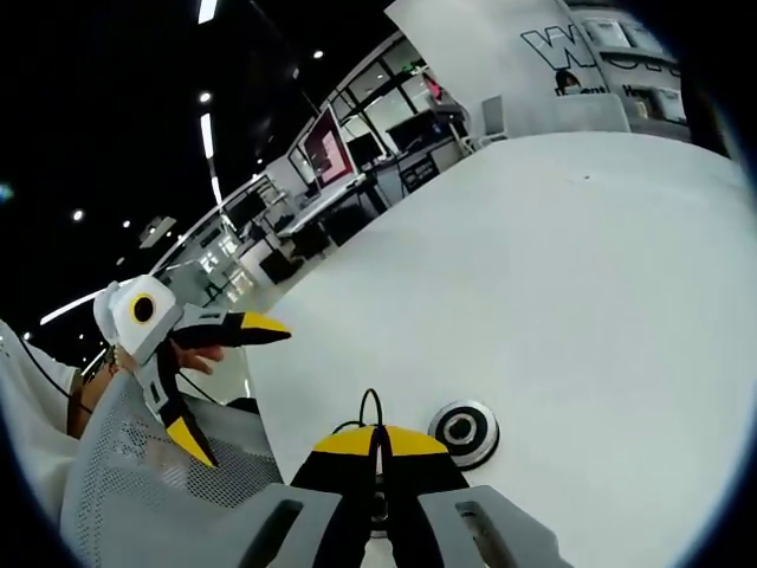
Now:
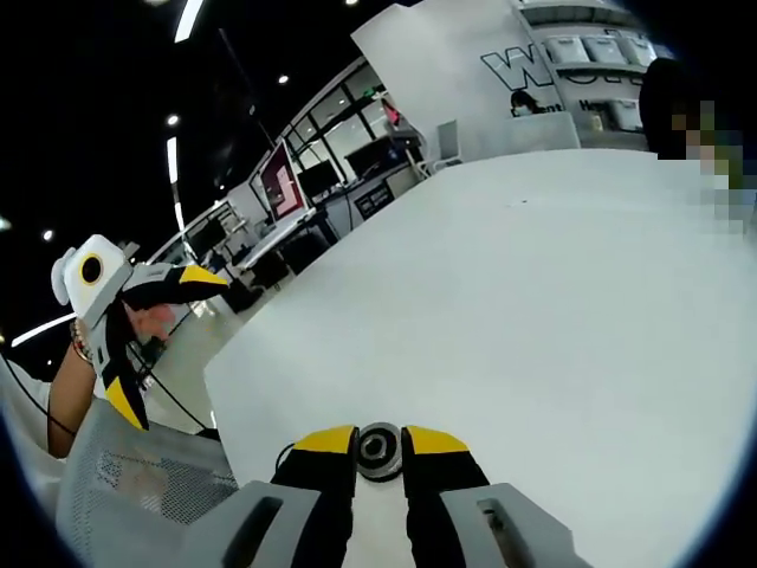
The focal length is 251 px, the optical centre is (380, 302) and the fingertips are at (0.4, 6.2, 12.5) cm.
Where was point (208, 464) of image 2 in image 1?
[244, 440]
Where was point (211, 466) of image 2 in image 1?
[246, 443]
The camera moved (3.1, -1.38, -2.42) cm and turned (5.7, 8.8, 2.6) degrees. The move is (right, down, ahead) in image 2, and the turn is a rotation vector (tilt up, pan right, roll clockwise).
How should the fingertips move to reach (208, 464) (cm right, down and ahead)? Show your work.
In image 1: (244, 440)
Lens distortion: too large to triangulate
Depth by eye ≈ 20.1 cm
Right of the camera ≈ -20.7 cm
Down from the camera ≈ 19.5 cm
Offset = (right, down, depth) − fingertips = (-20.7, 19.5, 20.1) − (0.4, 6.2, 12.5) = (-21.1, 13.3, 7.6) cm
Between the fingers? no
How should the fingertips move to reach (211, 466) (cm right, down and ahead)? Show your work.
In image 1: (246, 443)
Lens distortion: too large to triangulate
Depth by eye ≈ 20.0 cm
Right of the camera ≈ -20.3 cm
Down from the camera ≈ 19.7 cm
Offset = (right, down, depth) − fingertips = (-20.3, 19.7, 20.0) − (0.4, 6.2, 12.5) = (-20.7, 13.5, 7.5) cm
Between the fingers? no
